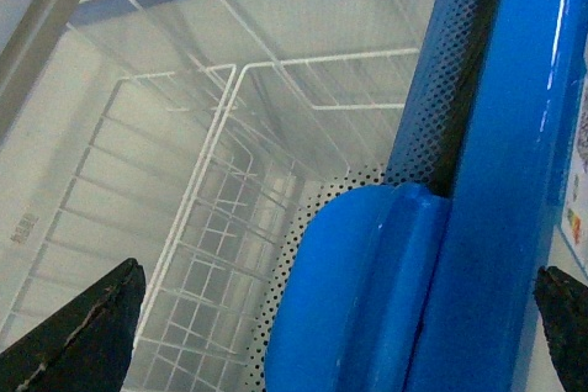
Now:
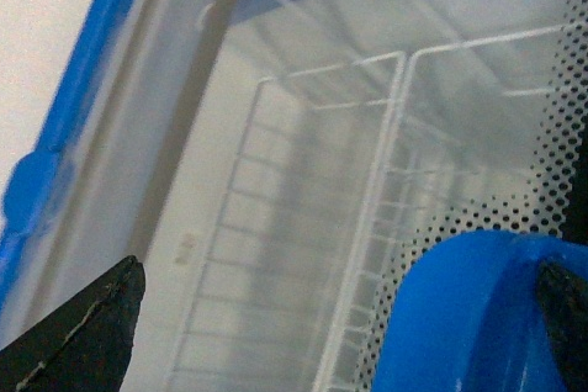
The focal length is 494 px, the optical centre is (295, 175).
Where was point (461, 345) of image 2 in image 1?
moved
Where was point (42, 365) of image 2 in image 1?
on the gripper
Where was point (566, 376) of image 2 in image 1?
on the gripper
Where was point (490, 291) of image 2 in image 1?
moved
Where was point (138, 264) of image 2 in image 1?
on the gripper
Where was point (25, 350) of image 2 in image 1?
on the gripper
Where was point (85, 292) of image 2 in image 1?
on the gripper
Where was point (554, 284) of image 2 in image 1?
on the gripper
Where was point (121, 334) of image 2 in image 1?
on the gripper
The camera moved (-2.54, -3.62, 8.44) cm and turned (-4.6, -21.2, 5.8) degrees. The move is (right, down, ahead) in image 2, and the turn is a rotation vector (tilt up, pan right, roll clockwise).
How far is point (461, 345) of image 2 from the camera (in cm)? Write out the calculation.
Match in image 1: it moved, so can't triangulate
Estimated depth ≈ 8.6 cm
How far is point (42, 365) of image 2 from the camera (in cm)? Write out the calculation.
Match in image 1: it moves with the camera, so can't triangulate
Estimated depth ≈ 6.8 cm
